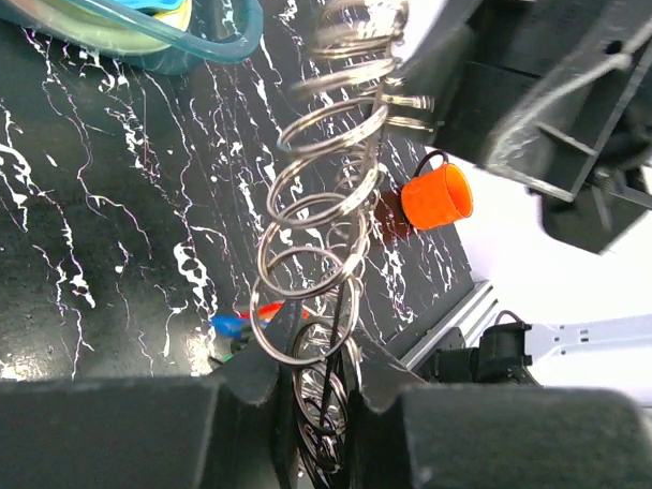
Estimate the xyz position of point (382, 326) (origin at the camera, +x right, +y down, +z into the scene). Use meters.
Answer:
(0.075, 0.110, 0.556)

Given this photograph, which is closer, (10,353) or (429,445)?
(429,445)

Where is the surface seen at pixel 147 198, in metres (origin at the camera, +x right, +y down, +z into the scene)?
(-0.156, -0.040, 0.364)

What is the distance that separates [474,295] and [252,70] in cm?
55.8

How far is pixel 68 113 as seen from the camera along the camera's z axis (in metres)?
0.336

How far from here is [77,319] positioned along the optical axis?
299 millimetres

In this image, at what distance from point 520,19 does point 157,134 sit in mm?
311

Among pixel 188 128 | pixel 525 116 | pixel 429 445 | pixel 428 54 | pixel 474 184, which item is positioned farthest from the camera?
pixel 474 184

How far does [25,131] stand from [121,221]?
92mm

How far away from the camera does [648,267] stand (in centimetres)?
68.3

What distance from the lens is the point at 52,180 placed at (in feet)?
1.026

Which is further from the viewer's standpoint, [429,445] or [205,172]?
[205,172]

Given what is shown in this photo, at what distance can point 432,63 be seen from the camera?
0.200 metres

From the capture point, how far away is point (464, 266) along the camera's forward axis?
31.22 inches

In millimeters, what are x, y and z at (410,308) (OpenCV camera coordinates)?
(125, 95, 618)

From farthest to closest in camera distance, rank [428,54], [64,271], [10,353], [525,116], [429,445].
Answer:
1. [64,271]
2. [10,353]
3. [428,54]
4. [525,116]
5. [429,445]

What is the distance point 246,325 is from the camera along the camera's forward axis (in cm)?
39.7

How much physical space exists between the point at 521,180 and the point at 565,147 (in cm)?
3.5

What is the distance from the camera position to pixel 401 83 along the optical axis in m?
0.188

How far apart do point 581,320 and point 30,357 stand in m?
0.850

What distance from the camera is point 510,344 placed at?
0.525m

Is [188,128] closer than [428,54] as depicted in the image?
No

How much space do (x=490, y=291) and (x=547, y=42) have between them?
70.4cm
